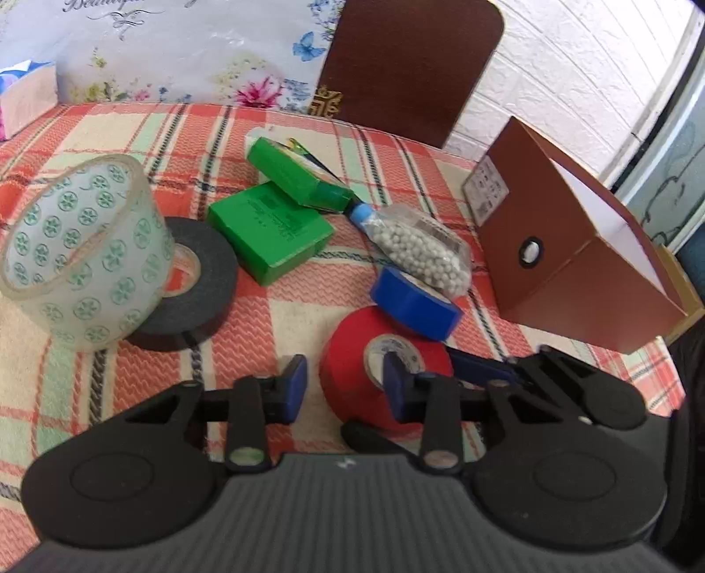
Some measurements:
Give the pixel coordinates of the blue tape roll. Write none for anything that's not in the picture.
x=414, y=303
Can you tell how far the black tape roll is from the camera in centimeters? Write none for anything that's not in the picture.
~15.1cm
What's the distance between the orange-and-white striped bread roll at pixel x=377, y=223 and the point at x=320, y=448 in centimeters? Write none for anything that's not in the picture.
none
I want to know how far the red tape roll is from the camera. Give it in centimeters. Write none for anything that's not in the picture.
~14.3cm
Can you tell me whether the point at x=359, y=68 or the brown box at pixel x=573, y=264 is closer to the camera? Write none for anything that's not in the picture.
The brown box at pixel x=573, y=264
